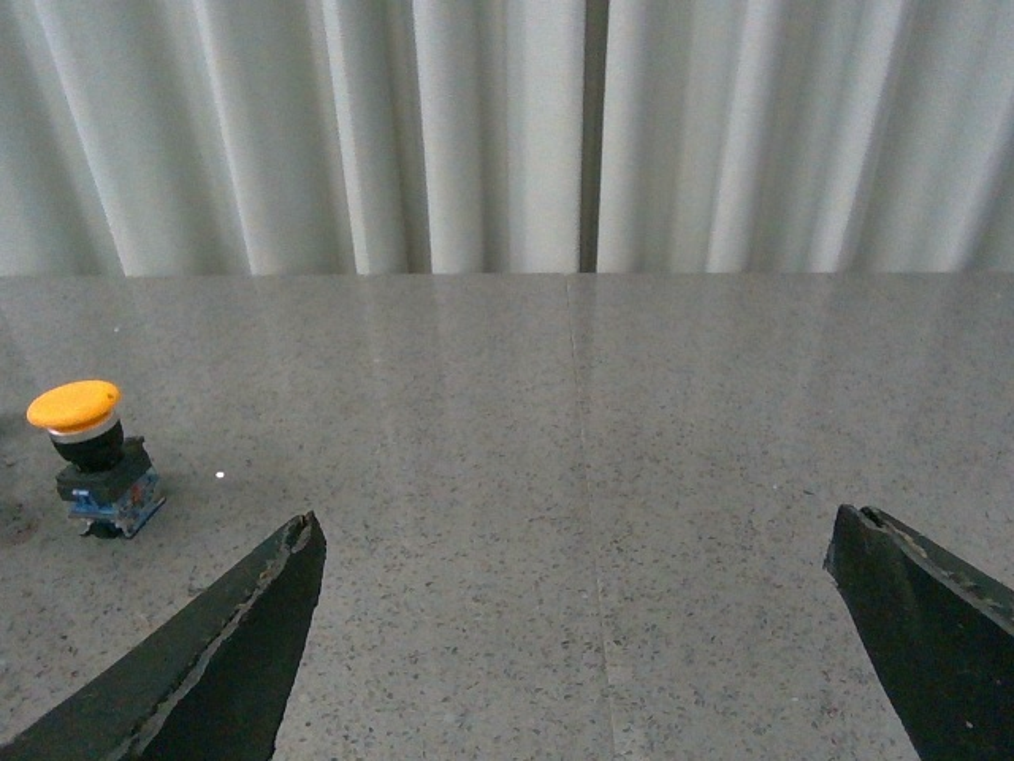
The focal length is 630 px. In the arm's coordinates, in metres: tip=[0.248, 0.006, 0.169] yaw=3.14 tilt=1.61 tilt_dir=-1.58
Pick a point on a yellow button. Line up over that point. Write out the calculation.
Yellow button: at (89, 460)
Spot straight below the gripper: below the picture
Gap right in the picture ≈ -0.216 m
Gap up in the picture ≈ 0.177 m
Picture right, in the arm's axes = (cos(yaw), sin(yaw)) = (cos(3.14), sin(3.14)) = (-1.000, 0.002)
Picture up, in the arm's axes = (-sin(yaw), cos(yaw)) = (-0.002, -1.000)
Move = gap right × picture right + gap up × picture up = -0.216 × (-1.000, 0.002) + 0.177 × (-0.002, -1.000) = (0.216, -0.177) m
Target = tip + move = (0.248, 0.006) + (0.216, -0.177) = (0.464, -0.171) m
Distance to move = √(0.216² + (-0.177)²) = 0.279 m
Lined up to begin with (within 0.02 m)? 0.279 ≥ 0.02, so no
